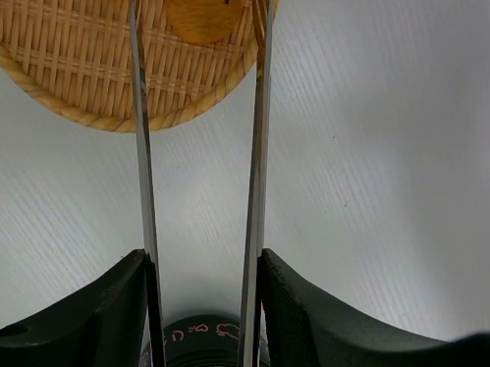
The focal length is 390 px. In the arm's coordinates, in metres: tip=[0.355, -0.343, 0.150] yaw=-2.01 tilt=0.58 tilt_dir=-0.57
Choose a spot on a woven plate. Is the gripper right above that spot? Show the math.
Woven plate: pixel (57, 72)
Where the gripper would land: (188, 182)
Gap right in the picture ≈ -0.078 m
Gap up in the picture ≈ 0.075 m
Picture right, in the arm's axes = (cos(yaw), sin(yaw)) = (cos(-2.01), sin(-2.01)) = (-0.425, -0.905)
Picture up, in the arm's axes = (-sin(yaw), cos(yaw)) = (0.905, -0.425)
Move = gap right × picture right + gap up × picture up = -0.078 × (-0.425, -0.905) + 0.075 × (0.905, -0.425) = (0.101, 0.039) m
Target = tip + move = (0.355, -0.343) + (0.101, 0.039) = (0.456, -0.304) m
Length of the move = √(0.101² + 0.039²) = 0.108 m
Lined up (within 0.02 m)? 0.108 ≥ 0.02, so no
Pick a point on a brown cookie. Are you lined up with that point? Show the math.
Brown cookie: pixel (202, 15)
Where the gripper would land: (188, 182)
Gap right in the picture ≈ 0.009 m
Gap up in the picture ≈ 0.105 m
Picture right, in the arm's axes = (cos(yaw), sin(yaw)) = (cos(-2.01), sin(-2.01)) = (-0.425, -0.905)
Picture up, in the arm's axes = (-sin(yaw), cos(yaw)) = (0.905, -0.425)
Move = gap right × picture right + gap up × picture up = 0.009 × (-0.425, -0.905) + 0.105 × (0.905, -0.425) = (0.091, -0.053) m
Target = tip + move = (0.355, -0.343) + (0.091, -0.053) = (0.446, -0.396) m
Length of the move = √(0.091² + (-0.053)²) = 0.105 m
Lined up (within 0.02 m)? 0.105 ≥ 0.02, so no
